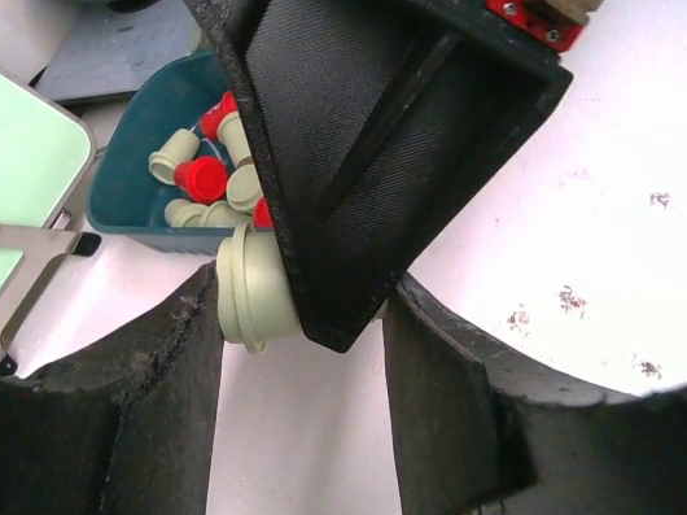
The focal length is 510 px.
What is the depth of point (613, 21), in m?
0.30
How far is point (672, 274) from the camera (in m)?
0.23
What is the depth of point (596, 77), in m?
0.29
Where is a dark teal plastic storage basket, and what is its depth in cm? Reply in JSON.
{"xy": [127, 200], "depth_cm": 42.6}
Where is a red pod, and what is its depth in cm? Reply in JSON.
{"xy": [202, 177], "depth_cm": 39.5}
